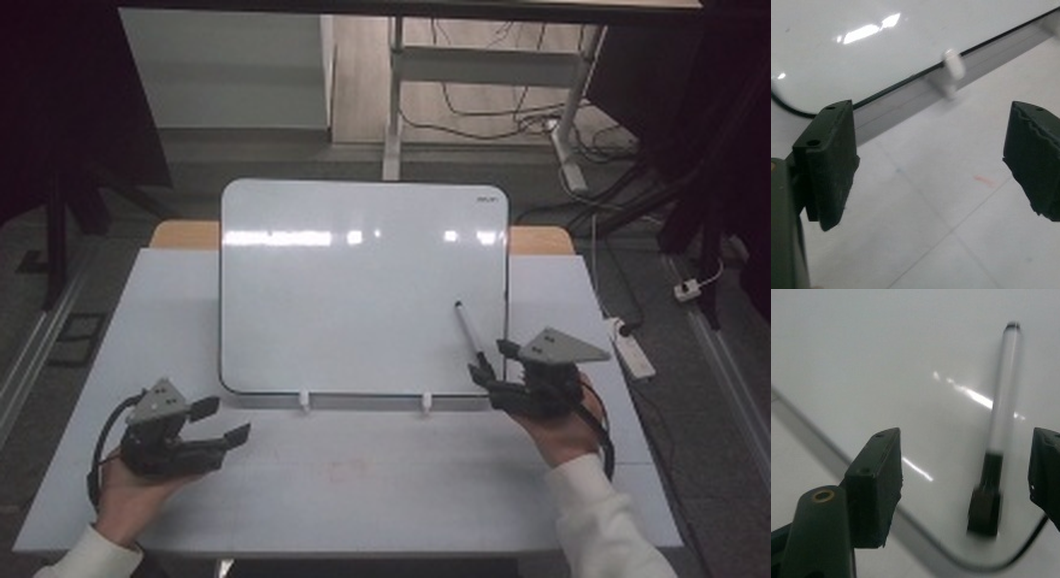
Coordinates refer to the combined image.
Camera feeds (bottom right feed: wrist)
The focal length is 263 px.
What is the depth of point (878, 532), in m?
0.074
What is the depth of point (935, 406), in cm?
17.1
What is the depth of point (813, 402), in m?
0.216
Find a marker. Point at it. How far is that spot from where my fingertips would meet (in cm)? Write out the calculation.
Where the fingertips would meet: at (963, 448), depth ≈ 11.2 cm
Marker: at (1001, 415), depth ≈ 15.2 cm
Ahead = object depth - fingertip depth = 15.2 - 11.2 = 4.0 cm
Right of the fingertips ≈ 2.5 cm
Down from the fingertips ≈ -1.6 cm
Total distance = √(ahead² + right² + down²) = √(4.0² + 2.5² + (-1.6)²) = 5.0 cm
